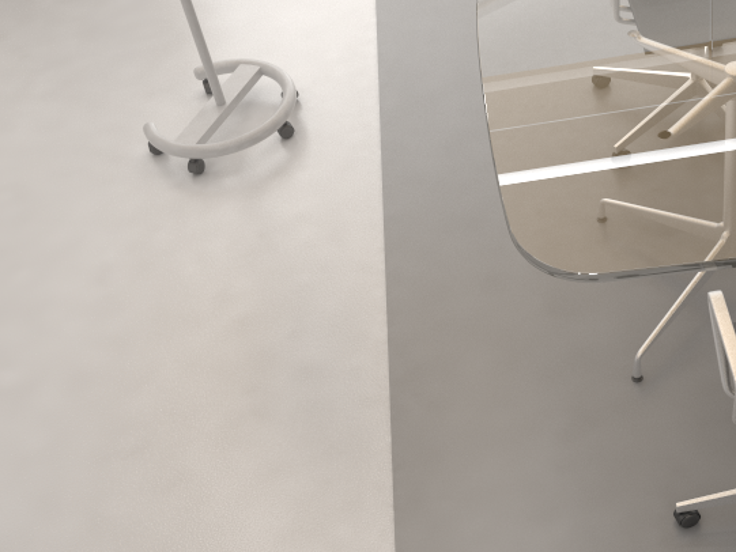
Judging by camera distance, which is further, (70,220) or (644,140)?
(70,220)

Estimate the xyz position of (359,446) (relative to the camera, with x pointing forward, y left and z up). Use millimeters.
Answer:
(3198, 22, -454)

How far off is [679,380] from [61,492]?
1681mm

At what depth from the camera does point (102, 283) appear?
3.90 m

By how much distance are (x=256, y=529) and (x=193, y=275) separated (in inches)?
41.1

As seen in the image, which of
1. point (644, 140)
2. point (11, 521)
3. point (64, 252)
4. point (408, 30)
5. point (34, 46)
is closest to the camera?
point (644, 140)

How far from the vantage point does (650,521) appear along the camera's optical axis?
2835 millimetres

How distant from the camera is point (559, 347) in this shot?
3.31 m

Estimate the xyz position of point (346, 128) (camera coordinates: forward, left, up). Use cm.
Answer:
(427, 7, 51)

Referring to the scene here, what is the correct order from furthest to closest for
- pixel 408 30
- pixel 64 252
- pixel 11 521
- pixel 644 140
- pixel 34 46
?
1. pixel 34 46
2. pixel 408 30
3. pixel 64 252
4. pixel 11 521
5. pixel 644 140

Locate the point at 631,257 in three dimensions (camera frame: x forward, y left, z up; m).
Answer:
(2.48, -0.55, 0.04)

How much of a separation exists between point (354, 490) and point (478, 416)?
38 cm

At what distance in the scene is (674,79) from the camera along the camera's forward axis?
9.50 ft

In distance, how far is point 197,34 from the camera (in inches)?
163

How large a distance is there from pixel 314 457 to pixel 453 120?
1471 mm

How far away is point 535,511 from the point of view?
2924 millimetres

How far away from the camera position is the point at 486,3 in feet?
10.8

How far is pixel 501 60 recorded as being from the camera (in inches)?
122

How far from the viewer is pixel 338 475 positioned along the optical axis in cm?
314

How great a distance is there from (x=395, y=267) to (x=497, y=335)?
17.7 inches

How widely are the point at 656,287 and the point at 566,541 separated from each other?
900 millimetres

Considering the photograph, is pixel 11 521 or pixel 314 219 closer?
pixel 11 521

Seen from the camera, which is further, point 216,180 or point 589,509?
point 216,180
